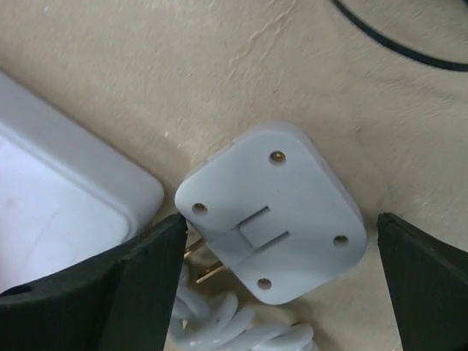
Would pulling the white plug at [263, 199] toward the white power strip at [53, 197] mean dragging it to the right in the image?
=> no
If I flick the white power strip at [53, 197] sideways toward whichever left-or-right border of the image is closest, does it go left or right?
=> left
